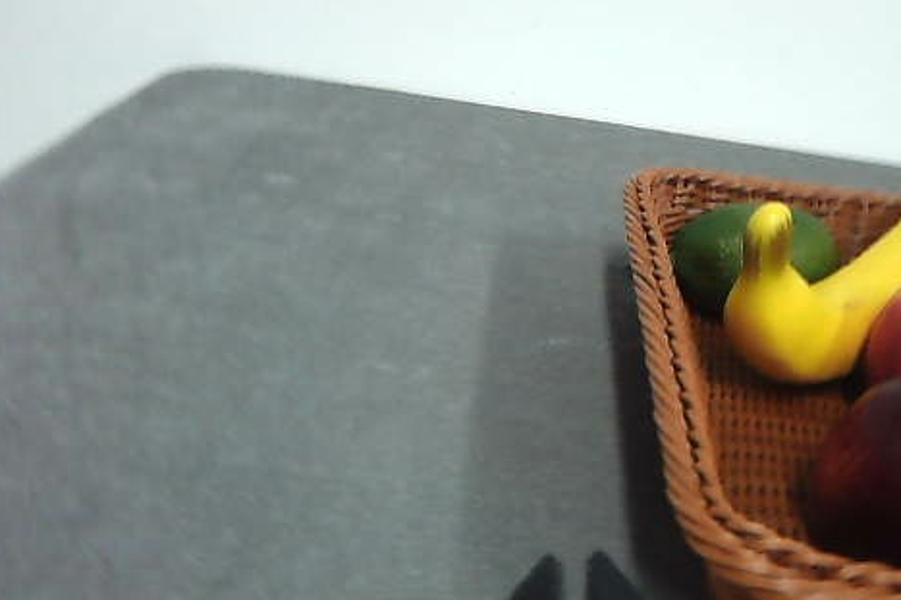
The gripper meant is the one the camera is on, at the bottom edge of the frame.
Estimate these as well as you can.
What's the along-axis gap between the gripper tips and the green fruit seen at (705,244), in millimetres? Around 297 mm to go.
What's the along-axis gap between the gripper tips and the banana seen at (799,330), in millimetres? Around 220 mm to go.
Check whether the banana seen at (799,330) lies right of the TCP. yes
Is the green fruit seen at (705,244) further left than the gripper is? no
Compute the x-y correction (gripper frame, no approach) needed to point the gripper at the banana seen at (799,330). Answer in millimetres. The gripper should go 86 mm to the right and 34 mm down.
